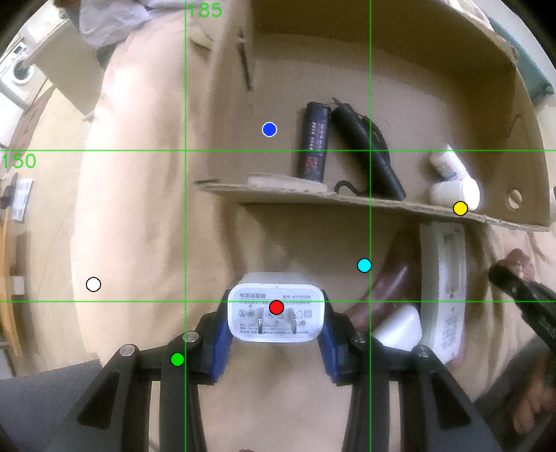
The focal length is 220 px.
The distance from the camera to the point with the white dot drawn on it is 133 millimeters.
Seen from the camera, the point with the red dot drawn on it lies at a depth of 85 millimeters.
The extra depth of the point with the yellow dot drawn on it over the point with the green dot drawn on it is 69 millimeters.
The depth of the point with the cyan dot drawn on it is 145 millimeters.
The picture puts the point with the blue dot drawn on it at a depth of 156 millimeters.
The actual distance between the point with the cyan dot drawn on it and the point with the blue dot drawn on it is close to 122 millimeters.
